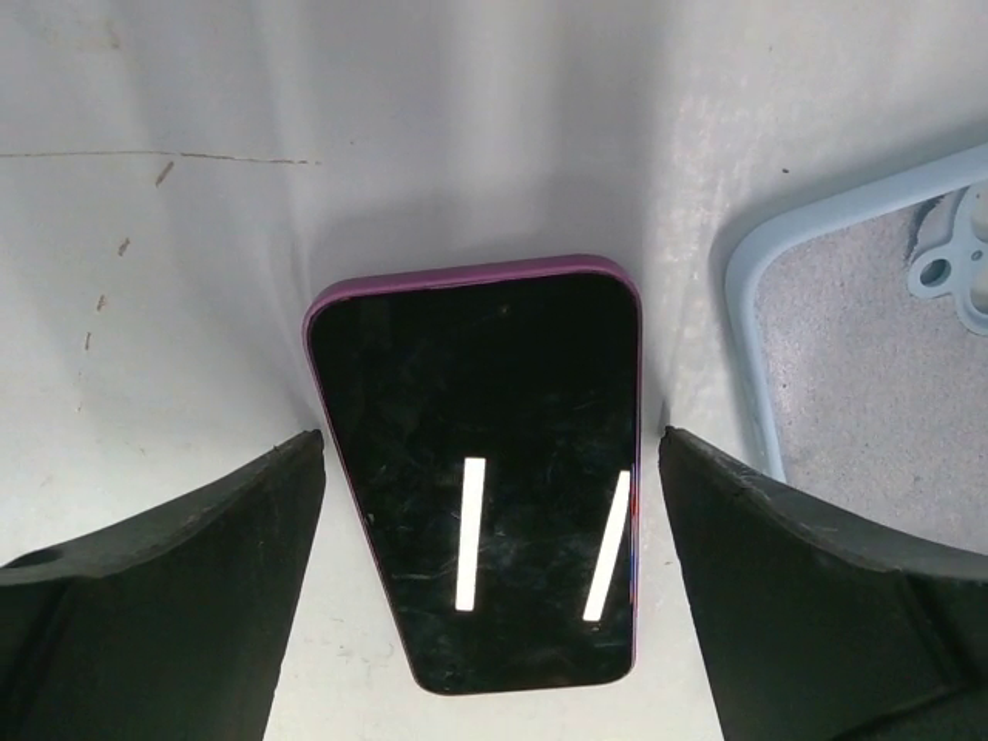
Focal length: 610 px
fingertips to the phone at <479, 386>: 0.02 m
